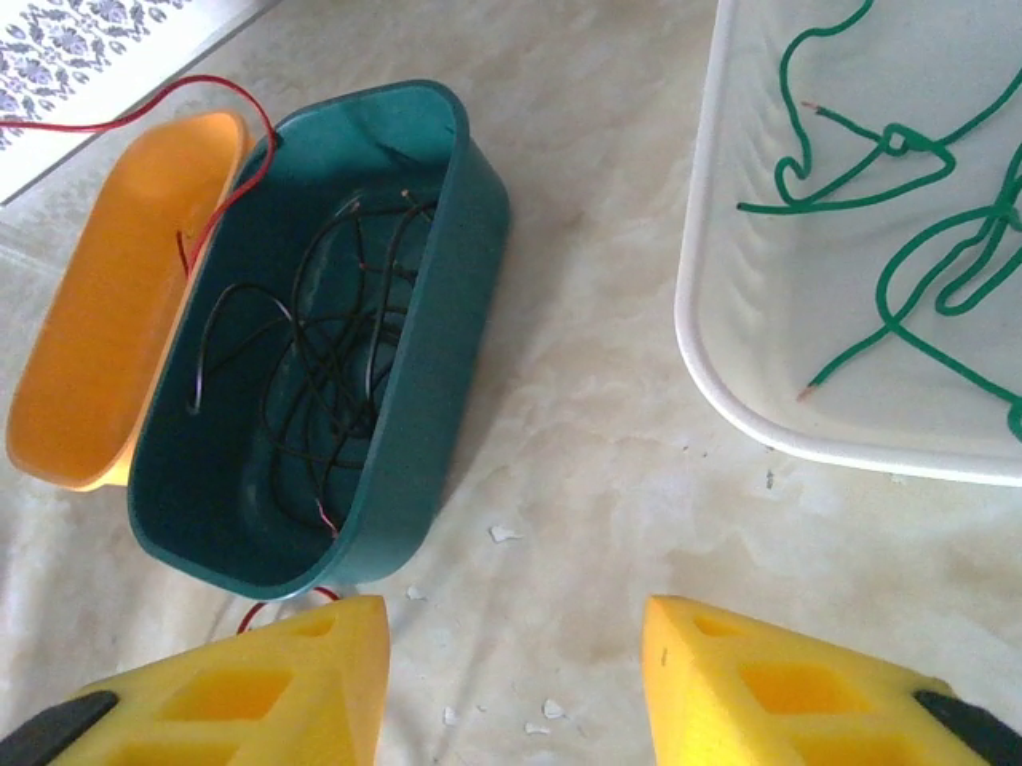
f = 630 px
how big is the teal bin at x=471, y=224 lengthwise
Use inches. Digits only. 9.4
